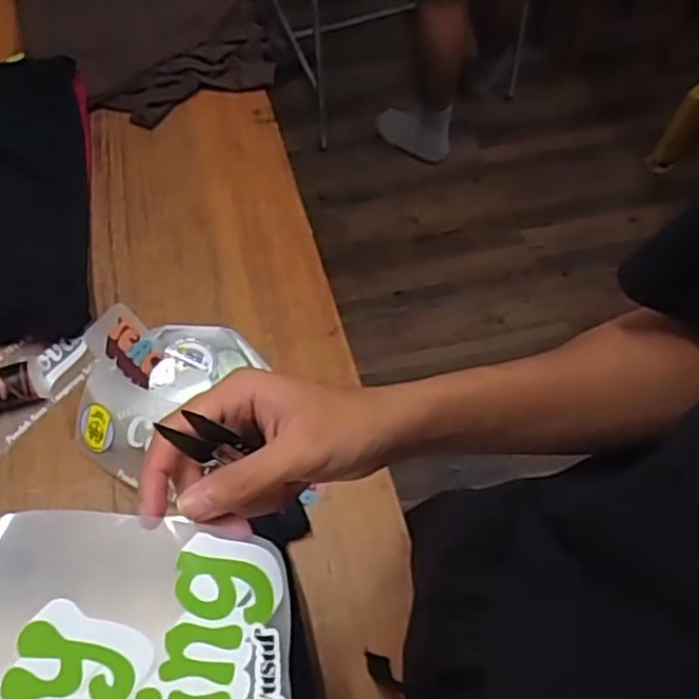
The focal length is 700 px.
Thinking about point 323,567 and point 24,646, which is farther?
point 323,567

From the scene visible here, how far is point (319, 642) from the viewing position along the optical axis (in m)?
0.676

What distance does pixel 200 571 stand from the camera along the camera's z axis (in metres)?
0.301

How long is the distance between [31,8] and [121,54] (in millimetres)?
217

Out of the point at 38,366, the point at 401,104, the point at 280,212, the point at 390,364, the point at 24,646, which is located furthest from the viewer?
the point at 401,104

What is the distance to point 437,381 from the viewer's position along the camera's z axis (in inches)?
15.60

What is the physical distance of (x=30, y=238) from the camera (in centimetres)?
90.9

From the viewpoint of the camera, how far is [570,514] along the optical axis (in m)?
0.398

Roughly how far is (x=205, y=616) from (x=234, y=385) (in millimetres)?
109

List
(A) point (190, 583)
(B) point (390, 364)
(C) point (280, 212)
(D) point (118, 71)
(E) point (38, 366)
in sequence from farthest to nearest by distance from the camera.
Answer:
(B) point (390, 364) > (D) point (118, 71) > (C) point (280, 212) > (E) point (38, 366) > (A) point (190, 583)

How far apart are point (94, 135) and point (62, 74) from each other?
0.100 meters

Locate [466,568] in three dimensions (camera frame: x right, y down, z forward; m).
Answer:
(0.086, 0.164, 0.521)

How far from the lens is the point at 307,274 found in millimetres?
937

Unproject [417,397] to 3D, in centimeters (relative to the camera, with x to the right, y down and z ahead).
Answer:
(3.4, 2.7, 37.7)

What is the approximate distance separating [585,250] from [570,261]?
55mm

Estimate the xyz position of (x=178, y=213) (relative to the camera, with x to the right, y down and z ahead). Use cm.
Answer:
(-23.8, -18.5, 97.1)

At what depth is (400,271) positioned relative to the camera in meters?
1.963

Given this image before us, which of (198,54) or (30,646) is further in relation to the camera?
(198,54)

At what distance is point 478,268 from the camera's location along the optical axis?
2.001 metres

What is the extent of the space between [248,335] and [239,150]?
0.314 m

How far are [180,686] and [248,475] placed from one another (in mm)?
97

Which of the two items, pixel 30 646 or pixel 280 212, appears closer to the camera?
pixel 30 646

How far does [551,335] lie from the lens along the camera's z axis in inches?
75.39
